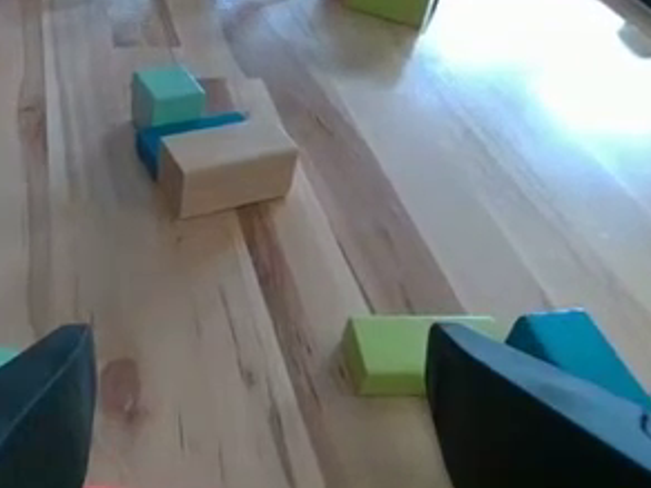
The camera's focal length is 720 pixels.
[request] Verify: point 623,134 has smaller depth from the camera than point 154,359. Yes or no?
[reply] No
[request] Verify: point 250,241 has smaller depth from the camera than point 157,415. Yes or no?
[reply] No
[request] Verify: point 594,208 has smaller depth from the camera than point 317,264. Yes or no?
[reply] No
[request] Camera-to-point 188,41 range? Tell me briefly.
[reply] The depth of point 188,41 is 46.7cm.
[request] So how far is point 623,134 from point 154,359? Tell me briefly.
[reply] The segment joining point 623,134 and point 154,359 has a length of 33.7cm.
